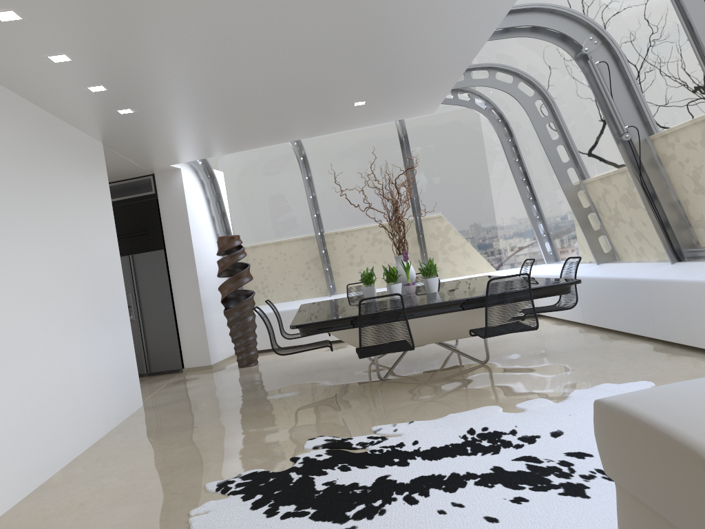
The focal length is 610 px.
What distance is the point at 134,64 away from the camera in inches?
179

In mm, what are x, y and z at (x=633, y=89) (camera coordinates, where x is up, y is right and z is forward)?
(1603, 2566, 5585)

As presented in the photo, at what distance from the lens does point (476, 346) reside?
7.20 metres

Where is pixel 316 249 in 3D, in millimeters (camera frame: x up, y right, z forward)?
(234, -572, 9668)

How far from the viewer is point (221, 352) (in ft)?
30.0

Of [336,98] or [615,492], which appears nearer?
[615,492]

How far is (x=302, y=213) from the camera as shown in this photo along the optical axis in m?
9.60

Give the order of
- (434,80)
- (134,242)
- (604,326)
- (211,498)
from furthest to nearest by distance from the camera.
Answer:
(134,242), (604,326), (434,80), (211,498)

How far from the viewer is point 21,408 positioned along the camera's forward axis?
4.14m

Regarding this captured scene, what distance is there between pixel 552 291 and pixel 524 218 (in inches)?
165

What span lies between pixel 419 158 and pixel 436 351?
3.20 m

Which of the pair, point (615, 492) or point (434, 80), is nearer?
point (615, 492)

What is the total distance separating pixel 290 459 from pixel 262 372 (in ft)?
12.6

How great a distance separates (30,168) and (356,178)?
521 cm

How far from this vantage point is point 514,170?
8739 millimetres

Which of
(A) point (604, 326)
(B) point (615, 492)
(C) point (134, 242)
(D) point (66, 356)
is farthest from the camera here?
(C) point (134, 242)

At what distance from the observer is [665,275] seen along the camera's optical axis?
5485mm

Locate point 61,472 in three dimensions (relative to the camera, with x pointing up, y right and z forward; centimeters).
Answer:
(-152, -213, 446)

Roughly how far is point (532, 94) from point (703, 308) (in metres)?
3.58

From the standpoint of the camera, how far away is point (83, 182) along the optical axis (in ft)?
19.5

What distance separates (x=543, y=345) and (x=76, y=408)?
15.1ft

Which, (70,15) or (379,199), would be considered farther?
(379,199)

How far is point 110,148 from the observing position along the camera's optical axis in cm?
702
